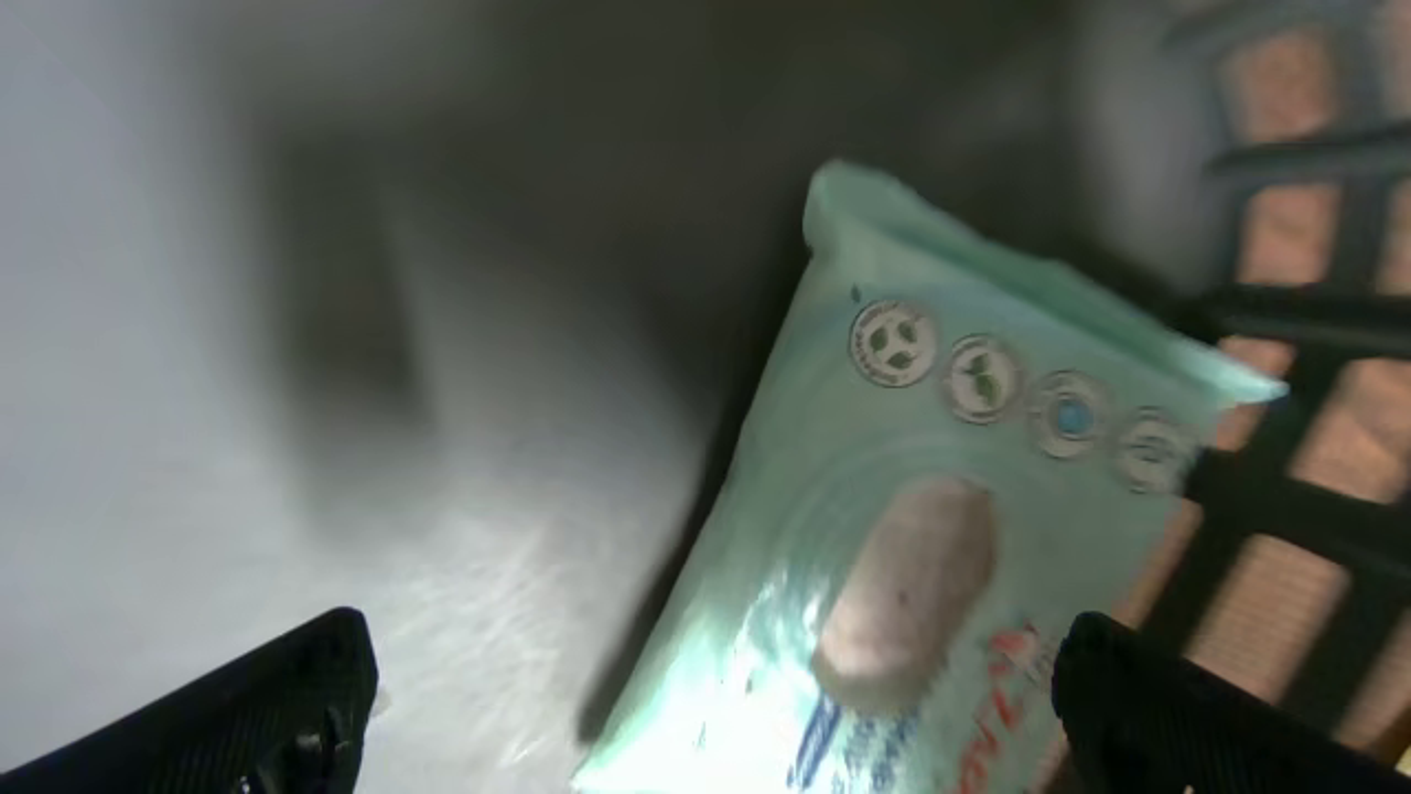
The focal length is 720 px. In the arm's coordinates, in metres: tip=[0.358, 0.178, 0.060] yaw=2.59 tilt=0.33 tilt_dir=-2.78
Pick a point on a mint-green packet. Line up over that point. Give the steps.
Mint-green packet: pixel (986, 409)
Where the gripper would land: (658, 526)
Gap right in the image ≈ 0.051 m
Gap up in the image ≈ 0.027 m
Image right, in the arm's axes = (cos(yaw), sin(yaw)) = (cos(2.59), sin(2.59)) = (-0.852, 0.524)
Image up, in the arm's axes = (-sin(yaw), cos(yaw)) = (-0.524, -0.852)
Move = gap right × image right + gap up × image up = 0.051 × (-0.852, 0.524) + 0.027 × (-0.524, -0.852) = (-0.058, 0.004) m
Target = tip + move = (0.358, 0.178) + (-0.058, 0.004) = (0.300, 0.182) m
Distance to move = √((-0.058)² + 0.004²) = 0.058 m
Lined up before moving (within 0.02 m)? 0.058 ≥ 0.02, so no
